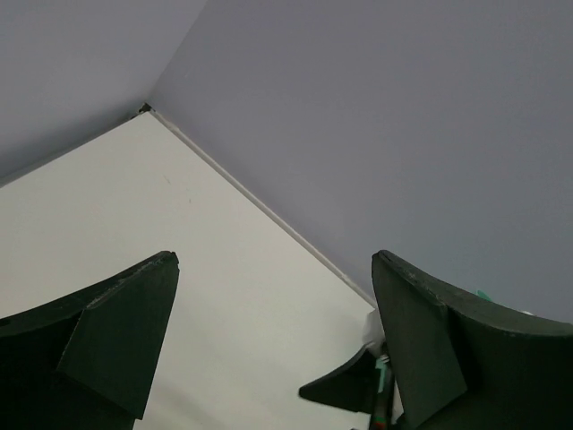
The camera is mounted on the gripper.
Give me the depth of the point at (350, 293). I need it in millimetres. 848
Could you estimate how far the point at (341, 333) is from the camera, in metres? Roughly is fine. 0.73
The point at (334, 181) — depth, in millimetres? 780
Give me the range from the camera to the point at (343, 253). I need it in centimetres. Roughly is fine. 88
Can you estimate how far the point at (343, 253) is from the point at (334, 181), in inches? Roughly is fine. 8
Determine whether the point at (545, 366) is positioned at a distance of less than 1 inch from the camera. No.
